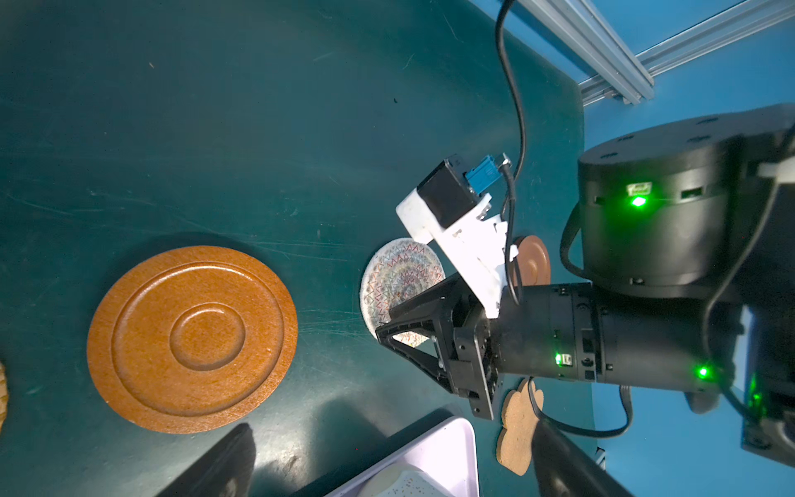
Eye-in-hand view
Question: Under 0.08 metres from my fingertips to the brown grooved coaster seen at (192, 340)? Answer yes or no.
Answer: No.

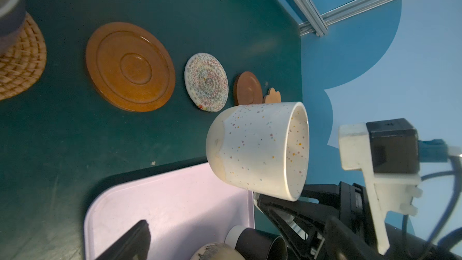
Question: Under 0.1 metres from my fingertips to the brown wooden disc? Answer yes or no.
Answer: No.

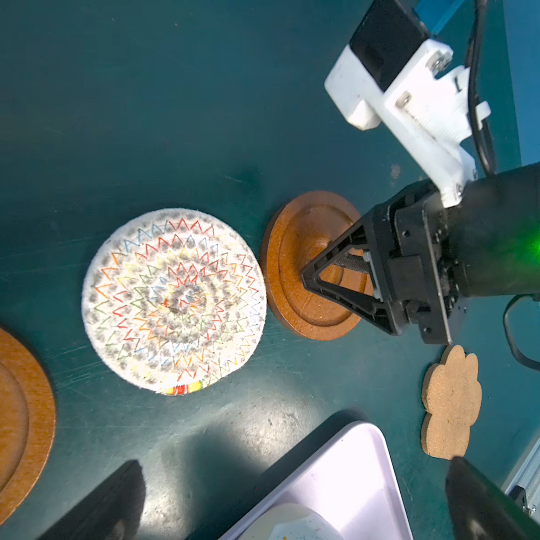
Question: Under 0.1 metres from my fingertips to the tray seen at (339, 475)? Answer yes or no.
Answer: No.

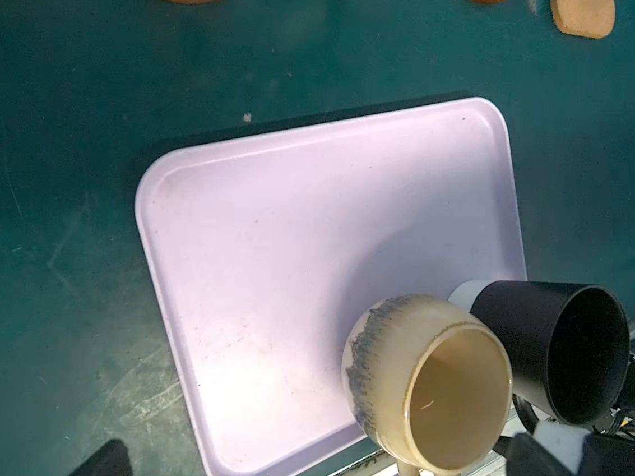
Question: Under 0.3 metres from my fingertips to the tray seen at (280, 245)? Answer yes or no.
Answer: Yes.

